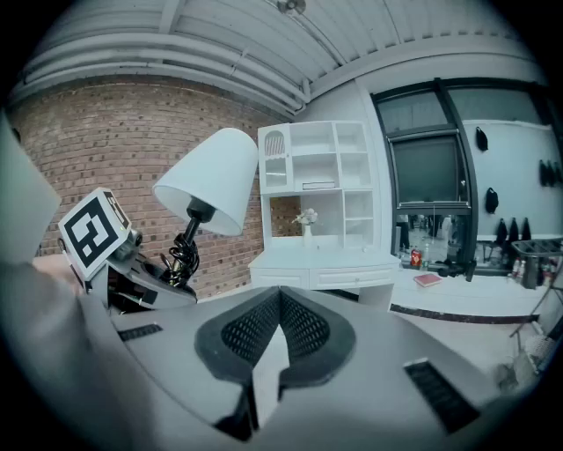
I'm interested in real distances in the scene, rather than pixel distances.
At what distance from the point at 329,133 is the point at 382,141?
0.542 m

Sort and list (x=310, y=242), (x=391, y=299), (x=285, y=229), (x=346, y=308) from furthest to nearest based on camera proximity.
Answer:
(x=285, y=229)
(x=310, y=242)
(x=391, y=299)
(x=346, y=308)

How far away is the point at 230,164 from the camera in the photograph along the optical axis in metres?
0.175

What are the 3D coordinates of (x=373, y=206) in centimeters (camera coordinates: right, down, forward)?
(77.1, -14.3, 99.7)

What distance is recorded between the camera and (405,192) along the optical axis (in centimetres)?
112.7

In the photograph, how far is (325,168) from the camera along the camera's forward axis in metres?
1.230

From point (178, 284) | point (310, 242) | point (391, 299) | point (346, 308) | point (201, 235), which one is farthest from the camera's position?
point (310, 242)

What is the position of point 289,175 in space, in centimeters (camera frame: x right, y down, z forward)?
(6.0, -39.9, 107.5)

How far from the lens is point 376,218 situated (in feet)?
3.307

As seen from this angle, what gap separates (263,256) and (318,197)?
43.41 inches

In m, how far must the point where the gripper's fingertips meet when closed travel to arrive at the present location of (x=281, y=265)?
0.766

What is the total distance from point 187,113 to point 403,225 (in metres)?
2.523

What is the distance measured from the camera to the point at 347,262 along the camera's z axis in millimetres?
775

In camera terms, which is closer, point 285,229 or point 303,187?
point 303,187

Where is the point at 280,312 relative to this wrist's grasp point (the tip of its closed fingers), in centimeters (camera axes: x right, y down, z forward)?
(0.5, 2.1, -0.8)

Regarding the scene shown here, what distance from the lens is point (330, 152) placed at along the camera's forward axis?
1.011 metres

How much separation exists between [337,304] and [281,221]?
1563 millimetres

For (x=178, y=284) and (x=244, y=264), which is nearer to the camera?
(x=178, y=284)

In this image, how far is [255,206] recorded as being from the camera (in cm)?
139.4

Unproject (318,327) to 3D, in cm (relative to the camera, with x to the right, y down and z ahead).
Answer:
(2.0, 5.8, 6.2)

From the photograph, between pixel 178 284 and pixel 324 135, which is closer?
pixel 178 284

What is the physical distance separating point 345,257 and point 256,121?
1702 millimetres

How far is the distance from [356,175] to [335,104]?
976 millimetres

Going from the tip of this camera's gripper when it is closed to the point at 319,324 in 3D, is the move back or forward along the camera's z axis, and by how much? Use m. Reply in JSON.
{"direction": "back", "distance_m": 0.045}

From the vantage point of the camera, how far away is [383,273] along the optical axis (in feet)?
2.289

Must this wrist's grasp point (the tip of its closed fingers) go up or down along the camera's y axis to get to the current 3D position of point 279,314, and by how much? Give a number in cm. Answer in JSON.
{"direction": "down", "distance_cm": 2.3}

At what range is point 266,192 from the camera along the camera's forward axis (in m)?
1.126
